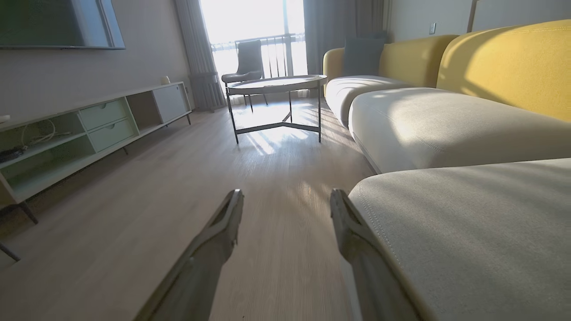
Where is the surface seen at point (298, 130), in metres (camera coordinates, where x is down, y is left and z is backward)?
(-0.279, -0.128, -2.094)

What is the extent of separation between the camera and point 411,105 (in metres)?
0.961

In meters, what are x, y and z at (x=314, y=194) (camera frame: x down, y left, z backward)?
(0.171, -0.145, -1.089)

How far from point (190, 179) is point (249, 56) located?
283.9cm

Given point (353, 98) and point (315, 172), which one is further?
point (353, 98)

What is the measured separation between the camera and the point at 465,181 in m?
0.410

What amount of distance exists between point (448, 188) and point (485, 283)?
200 millimetres

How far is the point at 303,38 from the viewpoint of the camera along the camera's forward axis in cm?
391.2

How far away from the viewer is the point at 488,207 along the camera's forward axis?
1.096 ft

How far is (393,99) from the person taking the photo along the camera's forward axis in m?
1.123

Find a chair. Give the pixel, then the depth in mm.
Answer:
(243, 67), 3632 mm

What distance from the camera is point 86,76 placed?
1.946m

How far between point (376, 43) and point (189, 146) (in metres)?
2.550

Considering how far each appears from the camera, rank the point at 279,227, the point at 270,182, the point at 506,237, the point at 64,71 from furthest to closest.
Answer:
the point at 64,71, the point at 270,182, the point at 279,227, the point at 506,237

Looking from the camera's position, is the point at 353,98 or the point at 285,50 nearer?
the point at 353,98

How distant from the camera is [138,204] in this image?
1.196m

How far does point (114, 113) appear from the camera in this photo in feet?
5.463

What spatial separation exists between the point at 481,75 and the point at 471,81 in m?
0.071
